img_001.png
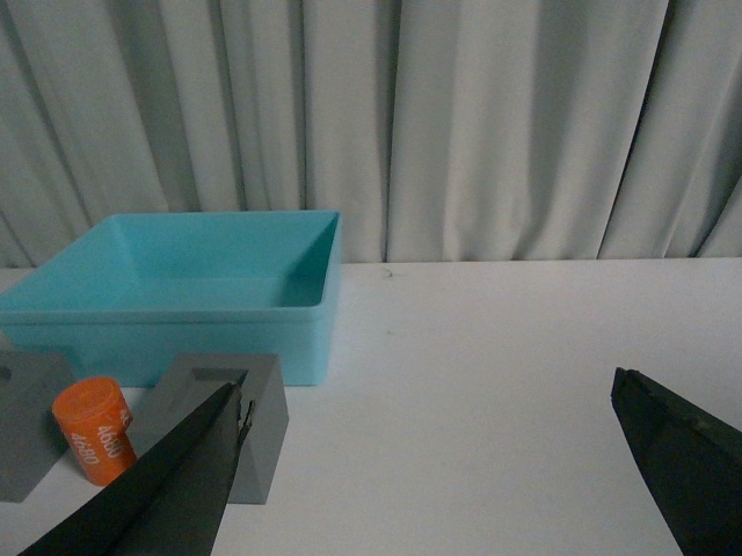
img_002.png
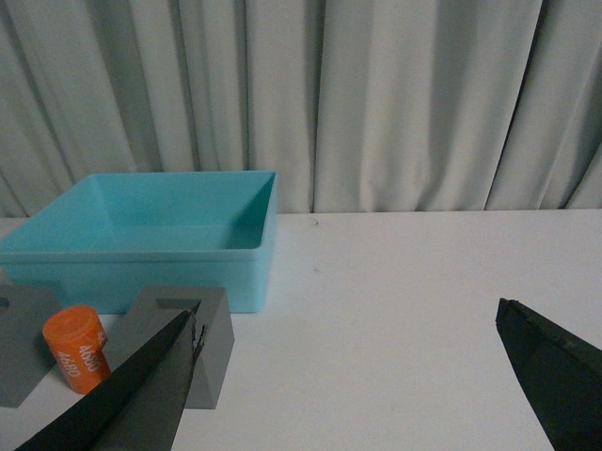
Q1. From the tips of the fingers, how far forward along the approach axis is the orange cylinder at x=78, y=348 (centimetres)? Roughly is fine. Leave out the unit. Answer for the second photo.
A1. 17

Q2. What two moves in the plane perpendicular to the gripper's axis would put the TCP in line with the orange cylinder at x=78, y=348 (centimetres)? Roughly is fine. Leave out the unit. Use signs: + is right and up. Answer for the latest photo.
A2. -22, -20

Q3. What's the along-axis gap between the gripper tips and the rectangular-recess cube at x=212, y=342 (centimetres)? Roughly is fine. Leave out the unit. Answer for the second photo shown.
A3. 18

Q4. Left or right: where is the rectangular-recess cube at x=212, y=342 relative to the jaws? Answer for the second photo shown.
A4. left

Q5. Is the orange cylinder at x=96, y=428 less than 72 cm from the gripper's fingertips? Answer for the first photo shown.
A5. yep

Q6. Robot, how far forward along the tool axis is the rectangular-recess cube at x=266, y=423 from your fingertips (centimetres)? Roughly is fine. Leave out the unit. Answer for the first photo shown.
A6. 18

